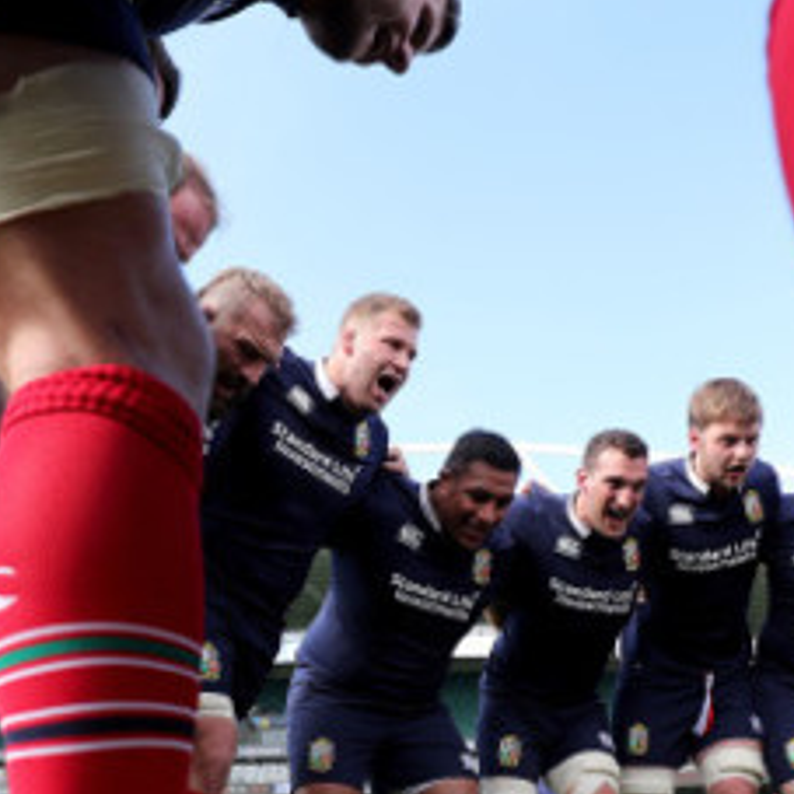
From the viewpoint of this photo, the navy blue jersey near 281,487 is 3.62 m away.
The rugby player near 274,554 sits 3.62 m from the camera.
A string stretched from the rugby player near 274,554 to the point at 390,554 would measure 0.49 m.
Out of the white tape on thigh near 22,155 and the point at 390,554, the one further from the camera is the point at 390,554.
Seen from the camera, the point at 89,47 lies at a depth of 1.19 m.
